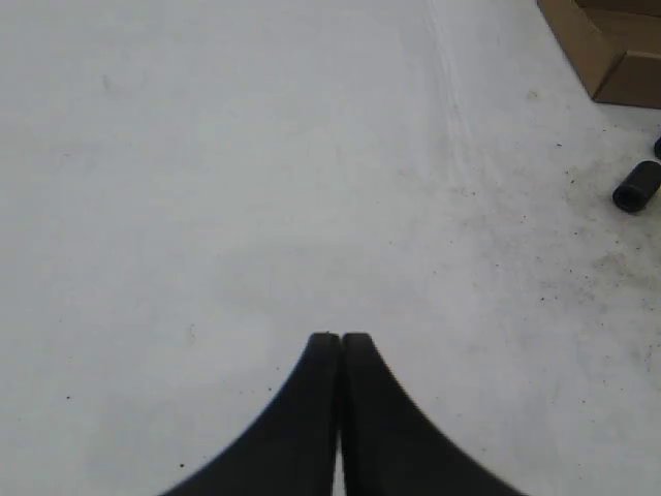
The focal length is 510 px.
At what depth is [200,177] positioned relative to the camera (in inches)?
10.16

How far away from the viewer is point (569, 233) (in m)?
0.270

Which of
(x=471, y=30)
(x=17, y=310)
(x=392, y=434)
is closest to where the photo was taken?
(x=392, y=434)

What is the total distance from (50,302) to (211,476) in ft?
0.556

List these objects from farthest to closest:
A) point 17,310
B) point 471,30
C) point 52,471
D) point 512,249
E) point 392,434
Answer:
point 471,30
point 512,249
point 17,310
point 52,471
point 392,434

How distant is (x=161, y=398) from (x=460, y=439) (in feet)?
0.363

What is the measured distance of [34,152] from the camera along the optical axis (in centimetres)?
25.1

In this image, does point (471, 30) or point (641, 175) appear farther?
point (471, 30)

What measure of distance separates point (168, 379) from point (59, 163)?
0.127 meters

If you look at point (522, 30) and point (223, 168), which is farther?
point (522, 30)

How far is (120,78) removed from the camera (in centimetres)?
29.9

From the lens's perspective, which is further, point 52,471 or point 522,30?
point 522,30

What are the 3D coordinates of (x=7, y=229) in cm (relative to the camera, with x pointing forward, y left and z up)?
(22.2, 13.9, -0.2)

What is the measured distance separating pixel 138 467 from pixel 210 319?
0.058 m

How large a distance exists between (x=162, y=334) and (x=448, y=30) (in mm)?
315

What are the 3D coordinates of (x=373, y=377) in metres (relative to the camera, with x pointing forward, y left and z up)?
(0.093, -0.008, -0.028)

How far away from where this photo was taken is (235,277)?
0.730 ft

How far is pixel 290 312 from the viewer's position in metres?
0.215

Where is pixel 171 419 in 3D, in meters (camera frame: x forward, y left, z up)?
(0.182, 0.056, -0.068)

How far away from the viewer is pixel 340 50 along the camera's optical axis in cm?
35.5

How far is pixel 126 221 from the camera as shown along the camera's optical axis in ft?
0.767

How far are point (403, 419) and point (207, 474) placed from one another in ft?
0.102

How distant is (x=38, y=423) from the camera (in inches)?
6.87
